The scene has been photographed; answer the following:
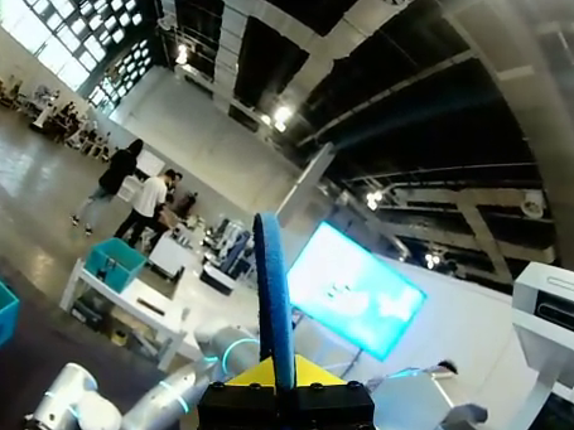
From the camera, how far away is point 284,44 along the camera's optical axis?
4527mm

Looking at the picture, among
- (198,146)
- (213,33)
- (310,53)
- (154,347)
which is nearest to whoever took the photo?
(154,347)

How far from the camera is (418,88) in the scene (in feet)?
12.110

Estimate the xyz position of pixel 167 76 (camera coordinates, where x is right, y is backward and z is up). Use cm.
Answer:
(-388.6, -737.5, 474.6)

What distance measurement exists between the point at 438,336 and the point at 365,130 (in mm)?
4406

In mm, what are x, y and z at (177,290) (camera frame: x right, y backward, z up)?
(-1564, -3448, -1033)

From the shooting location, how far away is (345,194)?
25.481 feet

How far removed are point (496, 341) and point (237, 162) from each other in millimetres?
7513

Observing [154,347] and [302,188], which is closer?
[154,347]

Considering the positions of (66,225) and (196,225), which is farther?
(196,225)

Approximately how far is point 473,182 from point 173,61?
871.7 cm

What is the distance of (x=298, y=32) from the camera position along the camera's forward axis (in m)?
3.915

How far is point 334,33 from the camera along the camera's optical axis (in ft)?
11.693

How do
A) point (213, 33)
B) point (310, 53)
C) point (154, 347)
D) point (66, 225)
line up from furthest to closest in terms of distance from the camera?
point (213, 33), point (310, 53), point (66, 225), point (154, 347)

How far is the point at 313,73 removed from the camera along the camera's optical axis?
476.0cm

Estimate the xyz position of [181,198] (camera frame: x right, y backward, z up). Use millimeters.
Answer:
(-2889, -6932, 512)

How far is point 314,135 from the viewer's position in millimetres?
6786

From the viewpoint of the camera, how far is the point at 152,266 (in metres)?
3.707

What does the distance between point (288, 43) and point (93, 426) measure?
5.631 meters

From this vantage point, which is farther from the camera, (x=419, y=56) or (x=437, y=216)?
(x=437, y=216)

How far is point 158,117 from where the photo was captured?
734.2 centimetres

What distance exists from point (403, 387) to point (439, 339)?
103.25 inches

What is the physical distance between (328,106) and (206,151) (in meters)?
3.923
